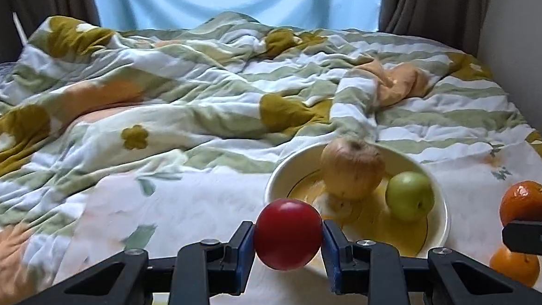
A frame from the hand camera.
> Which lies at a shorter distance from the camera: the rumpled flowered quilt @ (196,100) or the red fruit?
That's the red fruit.
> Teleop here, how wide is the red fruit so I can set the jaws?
The red fruit: about 2.7 cm.
